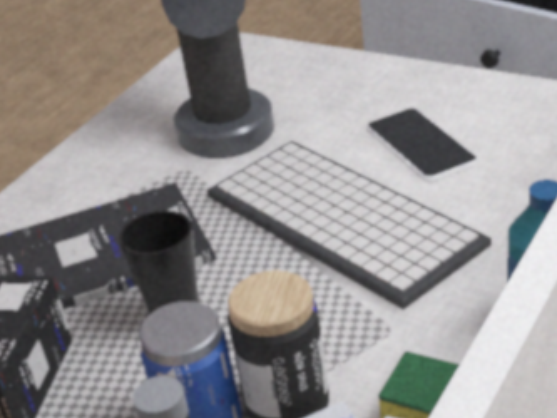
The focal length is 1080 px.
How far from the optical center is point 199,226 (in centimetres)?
115.2

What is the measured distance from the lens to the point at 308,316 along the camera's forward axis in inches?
33.61

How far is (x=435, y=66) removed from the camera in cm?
140.3

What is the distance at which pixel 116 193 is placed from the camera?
124.8 cm

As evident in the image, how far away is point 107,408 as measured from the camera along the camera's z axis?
37.77 inches

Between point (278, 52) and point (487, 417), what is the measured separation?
3.591 feet

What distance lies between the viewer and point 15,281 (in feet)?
3.260

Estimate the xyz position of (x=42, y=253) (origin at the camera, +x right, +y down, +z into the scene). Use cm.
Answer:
(-24.9, 4.7, 114.8)

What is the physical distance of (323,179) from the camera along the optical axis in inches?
46.70

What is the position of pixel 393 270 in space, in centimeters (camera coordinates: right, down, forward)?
(11.3, 6.0, 104.7)

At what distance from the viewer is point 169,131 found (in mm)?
1349

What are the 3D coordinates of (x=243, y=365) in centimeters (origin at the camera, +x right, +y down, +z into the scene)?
(-2.9, 12.7, 87.3)

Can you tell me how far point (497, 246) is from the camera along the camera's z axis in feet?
3.543
